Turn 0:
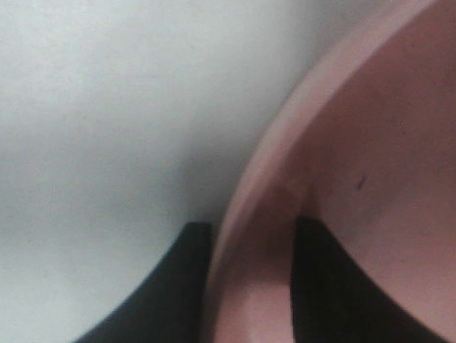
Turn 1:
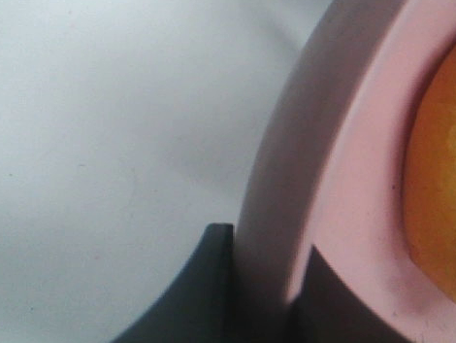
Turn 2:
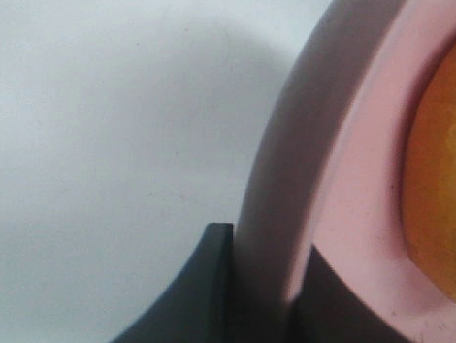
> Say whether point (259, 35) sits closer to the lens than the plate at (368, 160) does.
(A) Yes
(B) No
(B) No
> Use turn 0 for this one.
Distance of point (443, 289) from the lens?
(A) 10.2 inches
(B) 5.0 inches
(B) 5.0 inches
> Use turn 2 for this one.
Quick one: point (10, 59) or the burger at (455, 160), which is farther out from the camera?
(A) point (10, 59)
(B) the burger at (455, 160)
(A) point (10, 59)
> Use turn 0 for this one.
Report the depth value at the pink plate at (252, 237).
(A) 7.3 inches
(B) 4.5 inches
(B) 4.5 inches
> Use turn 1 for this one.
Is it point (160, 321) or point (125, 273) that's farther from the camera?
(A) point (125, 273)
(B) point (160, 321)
(A) point (125, 273)
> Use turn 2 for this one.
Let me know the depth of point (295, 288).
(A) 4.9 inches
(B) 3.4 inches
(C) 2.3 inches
(B) 3.4 inches
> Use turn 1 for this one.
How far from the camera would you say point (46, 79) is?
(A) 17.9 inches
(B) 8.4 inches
(B) 8.4 inches
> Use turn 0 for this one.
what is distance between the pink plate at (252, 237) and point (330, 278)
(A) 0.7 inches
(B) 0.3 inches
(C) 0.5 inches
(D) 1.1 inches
(D) 1.1 inches
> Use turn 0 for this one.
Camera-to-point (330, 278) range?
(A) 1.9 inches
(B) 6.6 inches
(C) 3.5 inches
(C) 3.5 inches
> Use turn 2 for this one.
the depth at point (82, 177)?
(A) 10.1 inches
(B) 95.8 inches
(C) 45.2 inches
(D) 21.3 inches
(A) 10.1 inches
